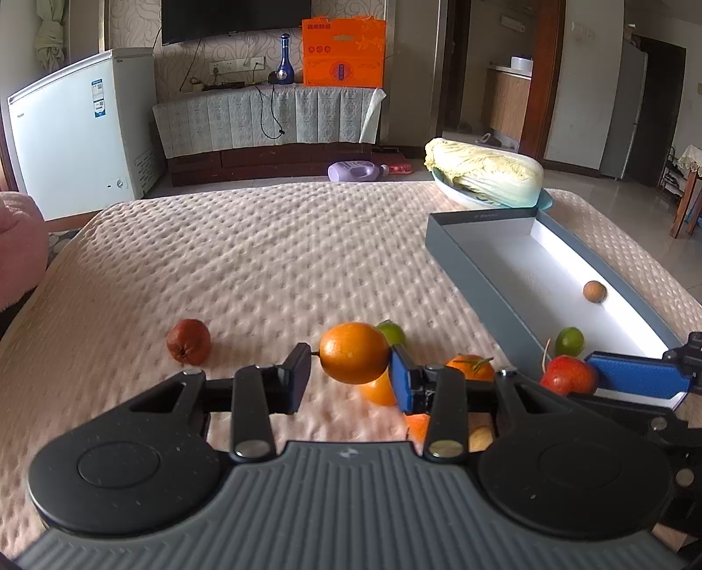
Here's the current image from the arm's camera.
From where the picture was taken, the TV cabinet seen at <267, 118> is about 1.473 metres away.
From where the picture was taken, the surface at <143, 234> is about 0.370 metres away.
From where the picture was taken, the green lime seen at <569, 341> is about 0.219 metres away.
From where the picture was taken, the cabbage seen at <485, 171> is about 0.435 metres away.
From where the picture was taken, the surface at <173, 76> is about 1.540 metres away.
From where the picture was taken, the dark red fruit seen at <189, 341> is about 0.211 metres away.
